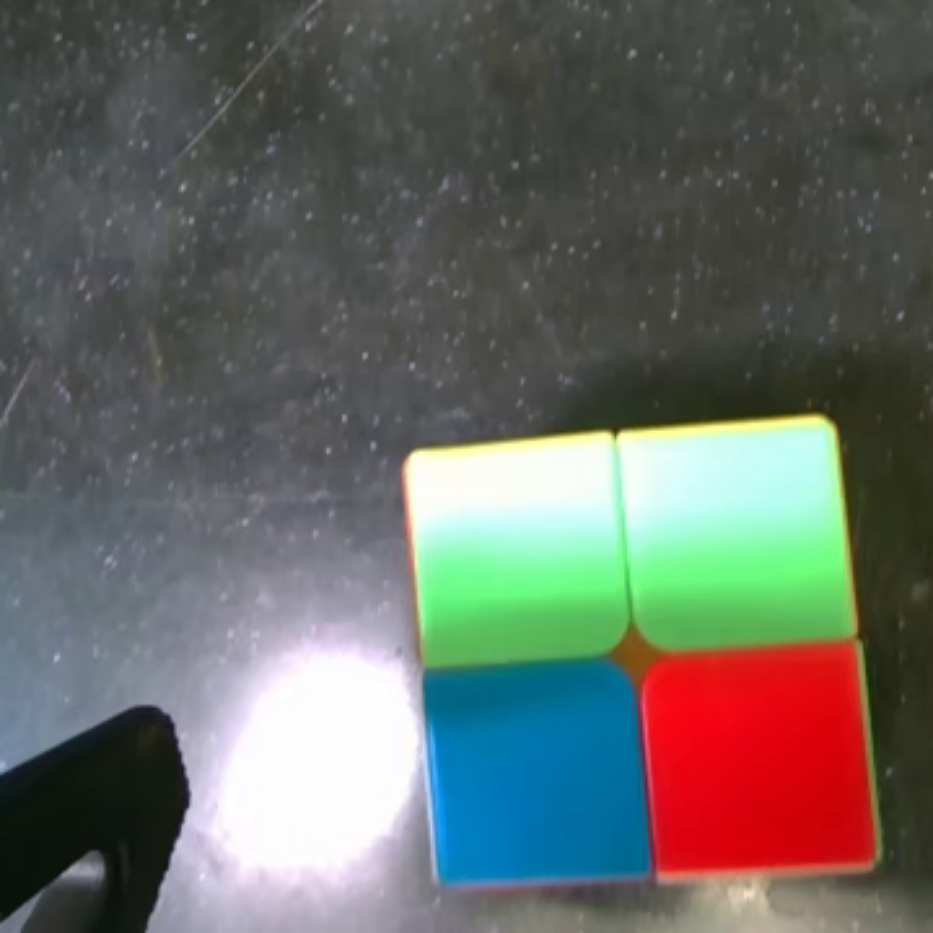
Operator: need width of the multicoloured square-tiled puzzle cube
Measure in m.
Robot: 0.049
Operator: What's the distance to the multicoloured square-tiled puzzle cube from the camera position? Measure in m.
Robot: 0.096
